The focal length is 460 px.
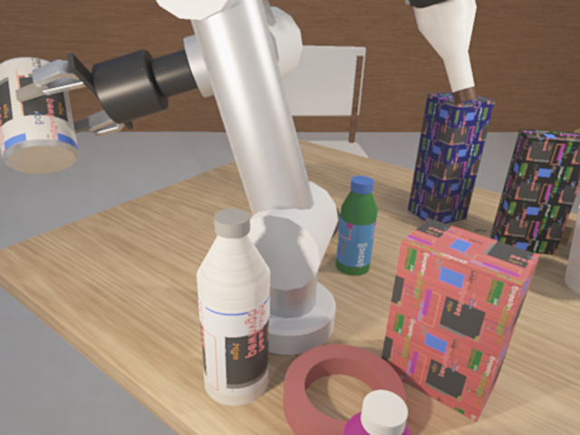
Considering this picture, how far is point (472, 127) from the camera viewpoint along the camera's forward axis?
0.71 metres

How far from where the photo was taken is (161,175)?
276.6 centimetres

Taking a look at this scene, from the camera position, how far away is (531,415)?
44.3 cm

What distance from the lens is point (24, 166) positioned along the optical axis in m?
0.50

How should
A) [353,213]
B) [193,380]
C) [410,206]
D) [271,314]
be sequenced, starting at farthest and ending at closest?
[410,206] > [353,213] > [271,314] > [193,380]

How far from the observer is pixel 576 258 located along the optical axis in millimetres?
612

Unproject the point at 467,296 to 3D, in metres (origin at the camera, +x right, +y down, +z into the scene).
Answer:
(0.152, 0.068, 0.393)

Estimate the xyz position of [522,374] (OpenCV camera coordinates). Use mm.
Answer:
(249, 168, 489)

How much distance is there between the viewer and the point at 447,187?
0.75m

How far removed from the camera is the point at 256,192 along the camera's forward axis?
1.459ft

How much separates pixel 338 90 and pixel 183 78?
4.833ft

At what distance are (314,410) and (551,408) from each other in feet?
0.79

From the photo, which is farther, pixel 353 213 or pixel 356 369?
pixel 353 213

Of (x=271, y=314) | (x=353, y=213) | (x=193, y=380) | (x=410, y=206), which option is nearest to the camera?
(x=193, y=380)

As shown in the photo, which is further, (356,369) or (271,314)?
(271,314)

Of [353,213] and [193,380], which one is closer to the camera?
[193,380]

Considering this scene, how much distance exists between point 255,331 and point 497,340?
0.21 m

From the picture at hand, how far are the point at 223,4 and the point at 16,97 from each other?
10.14 inches

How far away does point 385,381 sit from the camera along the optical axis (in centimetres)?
44.3

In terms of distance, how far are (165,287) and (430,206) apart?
0.45 meters

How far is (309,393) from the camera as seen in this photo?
457 millimetres

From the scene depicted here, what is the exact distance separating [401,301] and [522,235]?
367 millimetres

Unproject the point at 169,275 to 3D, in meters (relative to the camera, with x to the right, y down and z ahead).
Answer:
(-0.166, 0.079, 0.628)
